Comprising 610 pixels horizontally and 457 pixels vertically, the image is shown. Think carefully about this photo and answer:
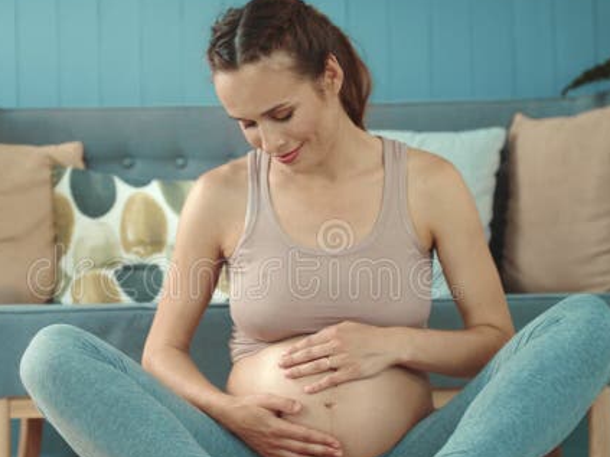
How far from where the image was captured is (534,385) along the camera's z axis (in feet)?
5.04

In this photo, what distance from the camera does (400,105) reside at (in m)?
3.19

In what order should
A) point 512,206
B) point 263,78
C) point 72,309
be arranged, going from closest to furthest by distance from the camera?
1. point 263,78
2. point 72,309
3. point 512,206

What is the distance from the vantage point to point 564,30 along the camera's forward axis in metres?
3.50

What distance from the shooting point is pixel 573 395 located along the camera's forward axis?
61.3 inches

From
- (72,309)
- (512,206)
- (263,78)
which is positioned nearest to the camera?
(263,78)

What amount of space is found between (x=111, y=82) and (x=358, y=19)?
2.61 ft

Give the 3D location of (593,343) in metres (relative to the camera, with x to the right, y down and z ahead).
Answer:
(0.40, 0.16, 1.57)

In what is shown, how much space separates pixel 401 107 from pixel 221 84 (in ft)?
5.23

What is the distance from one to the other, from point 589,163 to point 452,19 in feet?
2.80

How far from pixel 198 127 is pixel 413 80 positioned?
73 cm

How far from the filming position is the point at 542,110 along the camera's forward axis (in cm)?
319

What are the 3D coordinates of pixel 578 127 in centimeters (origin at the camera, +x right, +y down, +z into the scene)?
(71, -26, 291)

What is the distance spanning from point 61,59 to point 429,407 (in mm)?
2062

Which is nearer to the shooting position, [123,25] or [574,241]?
[574,241]

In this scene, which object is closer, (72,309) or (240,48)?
(240,48)

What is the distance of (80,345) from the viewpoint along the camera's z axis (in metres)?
1.59

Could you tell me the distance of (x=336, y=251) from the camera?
68.6 inches

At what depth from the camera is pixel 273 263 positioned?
175cm

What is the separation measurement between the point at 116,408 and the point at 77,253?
1.38 metres

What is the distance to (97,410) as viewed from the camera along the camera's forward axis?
153 cm

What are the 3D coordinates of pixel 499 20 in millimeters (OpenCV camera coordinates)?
(605, -647, 3506)

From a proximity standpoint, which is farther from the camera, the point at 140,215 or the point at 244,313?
the point at 140,215
